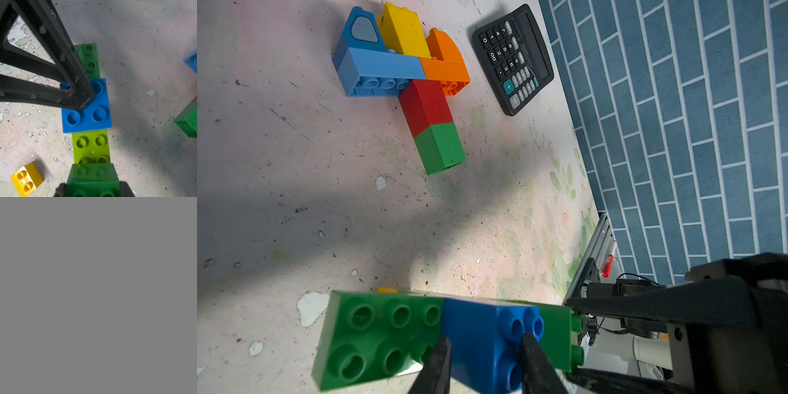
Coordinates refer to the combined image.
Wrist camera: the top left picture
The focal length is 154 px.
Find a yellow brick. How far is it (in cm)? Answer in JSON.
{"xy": [26, 180], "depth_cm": 20.1}
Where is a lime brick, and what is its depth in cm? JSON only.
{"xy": [91, 147], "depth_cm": 11.8}
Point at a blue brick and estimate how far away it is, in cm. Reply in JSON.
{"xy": [91, 117], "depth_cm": 9.9}
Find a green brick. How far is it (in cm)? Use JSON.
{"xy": [93, 178], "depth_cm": 9.1}
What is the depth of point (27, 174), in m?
0.20
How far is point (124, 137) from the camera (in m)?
0.23
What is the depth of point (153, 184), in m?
0.22
